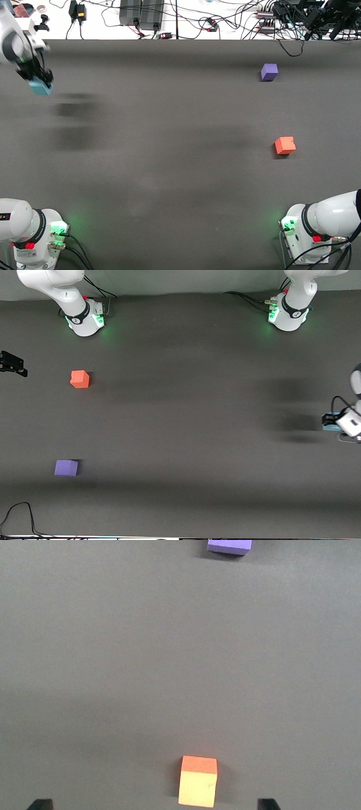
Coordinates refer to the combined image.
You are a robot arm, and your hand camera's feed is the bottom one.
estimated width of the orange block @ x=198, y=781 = 6 centimetres.
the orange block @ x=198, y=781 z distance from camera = 58 centimetres.
